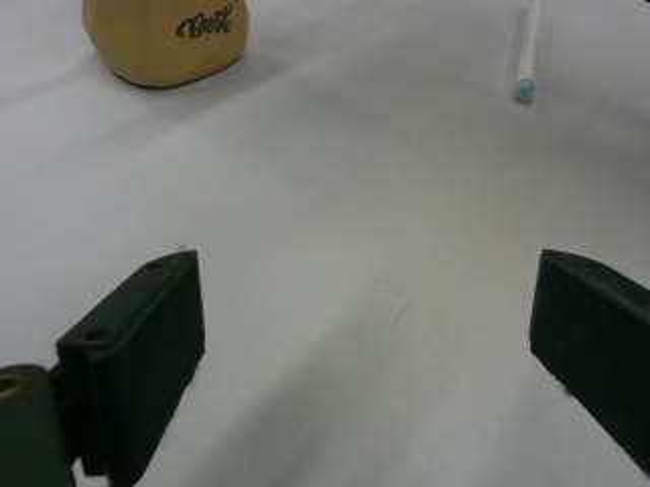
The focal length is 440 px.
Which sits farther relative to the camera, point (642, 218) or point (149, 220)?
point (642, 218)

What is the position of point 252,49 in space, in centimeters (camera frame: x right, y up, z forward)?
(-4.4, 12.0, 27.2)

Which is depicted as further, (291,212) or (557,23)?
(557,23)

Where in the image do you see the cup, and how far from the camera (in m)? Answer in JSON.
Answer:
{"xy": [167, 37], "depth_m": 0.211}

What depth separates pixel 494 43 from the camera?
0.323 m

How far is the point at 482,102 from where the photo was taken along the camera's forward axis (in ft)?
0.885

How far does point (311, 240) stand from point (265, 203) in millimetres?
28

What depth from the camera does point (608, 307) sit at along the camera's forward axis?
2.97 inches

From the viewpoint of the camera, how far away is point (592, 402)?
0.265 feet

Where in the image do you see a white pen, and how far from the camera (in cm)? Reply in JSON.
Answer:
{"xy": [525, 49], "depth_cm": 29.9}

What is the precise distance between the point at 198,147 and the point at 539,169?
0.586ft

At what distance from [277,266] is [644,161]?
0.229 m

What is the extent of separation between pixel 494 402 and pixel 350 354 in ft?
0.173

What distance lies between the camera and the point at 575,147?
0.254 m

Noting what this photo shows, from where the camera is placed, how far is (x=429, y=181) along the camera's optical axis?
8.60 inches

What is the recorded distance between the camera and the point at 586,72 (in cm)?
31.5

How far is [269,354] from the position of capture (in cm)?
15.2

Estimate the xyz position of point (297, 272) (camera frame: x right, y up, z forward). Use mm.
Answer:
(-11, -12, 175)

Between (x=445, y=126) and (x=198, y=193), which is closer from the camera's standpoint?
(x=198, y=193)
